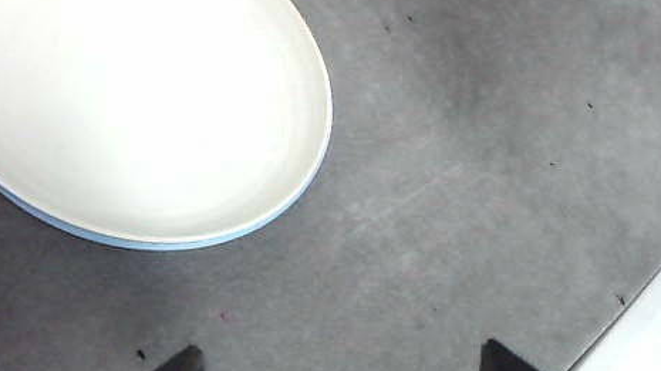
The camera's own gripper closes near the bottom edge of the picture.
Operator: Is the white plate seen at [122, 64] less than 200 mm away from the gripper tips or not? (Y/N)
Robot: N
